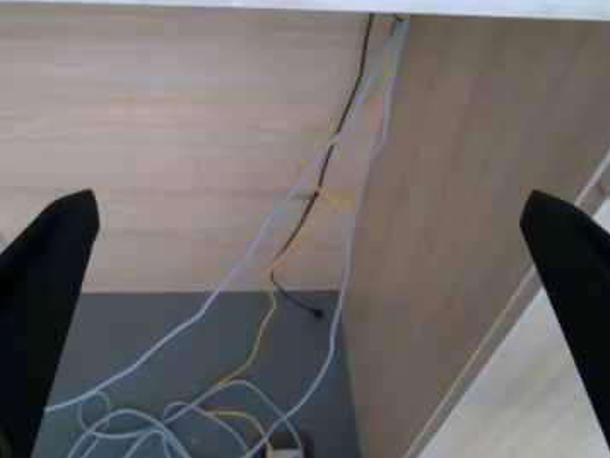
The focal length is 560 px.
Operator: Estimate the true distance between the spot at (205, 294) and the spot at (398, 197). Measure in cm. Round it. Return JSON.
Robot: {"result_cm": 56}
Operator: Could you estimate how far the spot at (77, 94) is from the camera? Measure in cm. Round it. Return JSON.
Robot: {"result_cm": 87}
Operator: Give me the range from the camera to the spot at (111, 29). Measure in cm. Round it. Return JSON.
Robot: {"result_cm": 80}
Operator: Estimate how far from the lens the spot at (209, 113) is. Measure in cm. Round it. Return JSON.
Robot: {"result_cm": 91}
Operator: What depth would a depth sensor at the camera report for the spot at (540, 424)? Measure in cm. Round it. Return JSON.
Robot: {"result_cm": 68}
